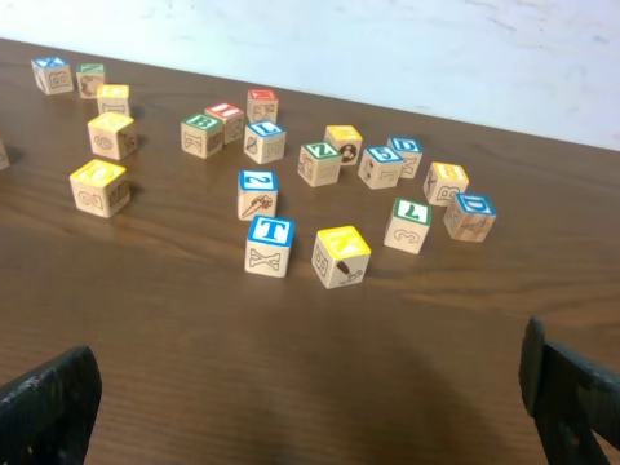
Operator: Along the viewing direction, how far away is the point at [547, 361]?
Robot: About 8.7 cm.
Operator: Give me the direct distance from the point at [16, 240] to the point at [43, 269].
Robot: About 3.8 cm.
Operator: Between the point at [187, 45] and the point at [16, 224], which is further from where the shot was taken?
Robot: The point at [187, 45].
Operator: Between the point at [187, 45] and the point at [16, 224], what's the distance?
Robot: About 35.3 cm.
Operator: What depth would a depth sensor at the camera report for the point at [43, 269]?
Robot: About 27.4 cm.
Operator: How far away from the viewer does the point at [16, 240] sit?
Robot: About 28.9 cm.
